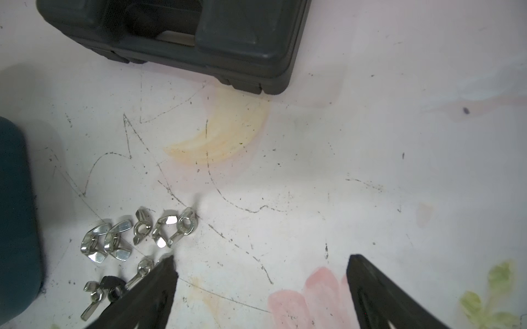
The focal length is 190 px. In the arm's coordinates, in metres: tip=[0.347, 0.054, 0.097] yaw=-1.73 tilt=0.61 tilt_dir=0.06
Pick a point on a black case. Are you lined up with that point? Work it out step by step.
Black case: pixel (237, 39)
Where the gripper would land if it went straight down: (274, 230)
Offset right in the picture ≈ -0.020 m
Offset up in the picture ≈ 0.131 m
Picture right, in the arm's axes = (cos(yaw), sin(yaw)) = (cos(-1.73), sin(-1.73)) = (-0.159, -0.987)
Picture up, in the arm's axes = (-sin(yaw), cos(yaw)) = (0.987, -0.159)
Move = offset right * picture right + offset up * picture up = -0.020 * (-0.159, -0.987) + 0.131 * (0.987, -0.159) = (0.132, -0.001) m
Goal = tip + move = (0.347, 0.054) + (0.132, -0.001) = (0.479, 0.053) m
Length of the move = sqrt(0.132^2 + (-0.001)^2) = 0.132 m
Lined up (within 0.02 m)? 0.132 >= 0.02, so no
